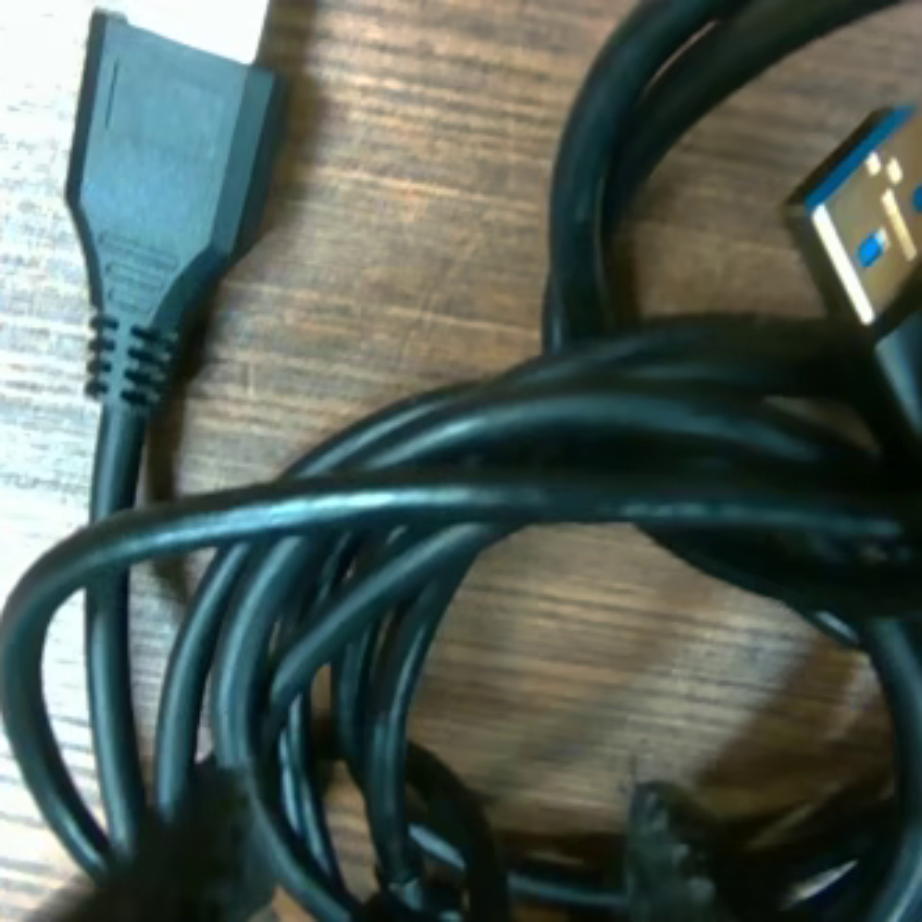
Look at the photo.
how much to nudge the hand left or right for the blue-tongued USB plug near (901, 248)
Measure in m. Round it.
Answer:
0.04 meters to the right or so.
